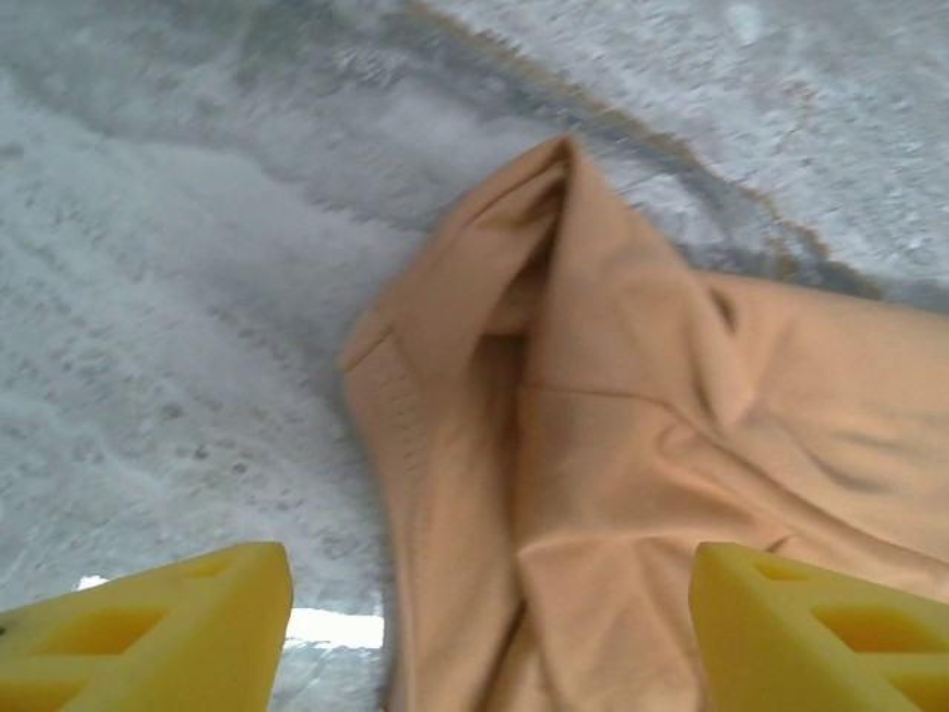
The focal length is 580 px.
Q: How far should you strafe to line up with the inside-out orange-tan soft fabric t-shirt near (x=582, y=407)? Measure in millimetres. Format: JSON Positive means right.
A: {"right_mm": 21}
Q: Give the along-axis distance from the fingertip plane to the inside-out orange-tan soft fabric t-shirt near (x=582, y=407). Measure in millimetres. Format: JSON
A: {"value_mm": 45}
